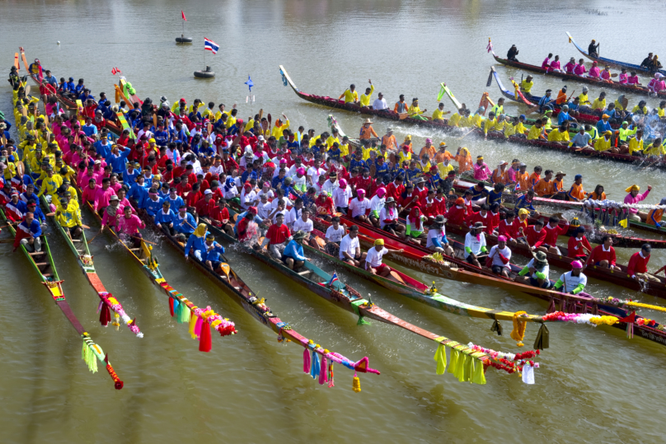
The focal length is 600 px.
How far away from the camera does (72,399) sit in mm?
8922

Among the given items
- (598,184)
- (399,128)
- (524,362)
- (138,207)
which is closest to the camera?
(524,362)

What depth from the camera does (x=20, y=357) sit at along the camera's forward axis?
974 centimetres

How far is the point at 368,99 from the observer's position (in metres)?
23.0

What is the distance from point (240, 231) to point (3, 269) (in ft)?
15.8

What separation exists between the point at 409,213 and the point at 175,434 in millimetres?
6948

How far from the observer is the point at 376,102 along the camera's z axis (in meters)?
23.0

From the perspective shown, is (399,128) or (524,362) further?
(399,128)

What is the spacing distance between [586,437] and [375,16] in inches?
1646

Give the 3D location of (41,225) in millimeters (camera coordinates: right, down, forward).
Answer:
(-6149, 70, 12625)

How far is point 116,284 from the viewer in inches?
469

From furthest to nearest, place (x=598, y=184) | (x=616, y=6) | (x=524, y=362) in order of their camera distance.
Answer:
1. (x=616, y=6)
2. (x=598, y=184)
3. (x=524, y=362)

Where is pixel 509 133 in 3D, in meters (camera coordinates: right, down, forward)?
(5.83, -2.94, 19.73)

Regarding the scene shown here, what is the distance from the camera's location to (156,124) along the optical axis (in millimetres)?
18000

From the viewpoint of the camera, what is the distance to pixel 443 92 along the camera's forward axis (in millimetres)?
22750

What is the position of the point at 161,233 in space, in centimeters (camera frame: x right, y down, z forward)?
(-372, 25, 1301)

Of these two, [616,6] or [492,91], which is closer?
[492,91]

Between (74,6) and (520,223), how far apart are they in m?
44.8

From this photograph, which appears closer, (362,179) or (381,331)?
(381,331)

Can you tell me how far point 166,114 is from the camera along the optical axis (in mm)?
18906

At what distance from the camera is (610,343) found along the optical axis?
33.9ft

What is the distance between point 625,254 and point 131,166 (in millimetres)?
11734

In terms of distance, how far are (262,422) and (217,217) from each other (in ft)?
19.0
